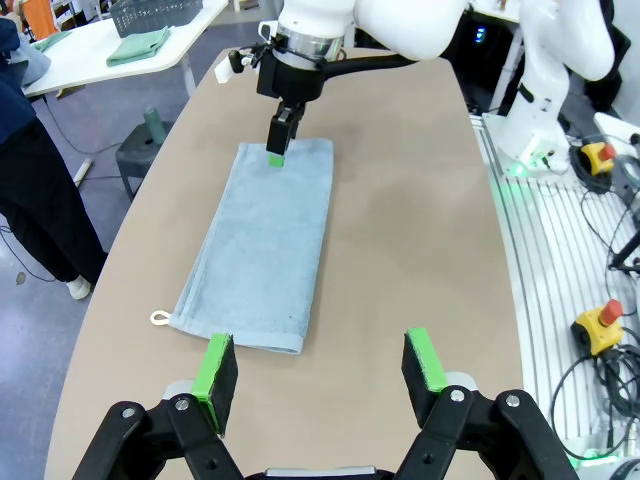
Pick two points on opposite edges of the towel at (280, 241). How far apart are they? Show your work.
True size ≈ 17.0 cm
Edge pixels: (209, 227), (321, 250)
Apparent size = sqrt((321 - 209)^2 + (250 - 227)^2) = 114 px
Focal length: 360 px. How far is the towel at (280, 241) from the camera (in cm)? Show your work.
Distance = focal length * true size / apparent size = 360 * 17.0 / 114 = 53.7 cm
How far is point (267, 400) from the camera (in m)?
0.39
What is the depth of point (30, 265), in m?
1.51
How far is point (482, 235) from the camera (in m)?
0.51
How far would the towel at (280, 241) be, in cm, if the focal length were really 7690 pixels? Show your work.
Distance = focal length * true size / apparent size = 7690 * 17.0 / 114 = 1146.8 cm
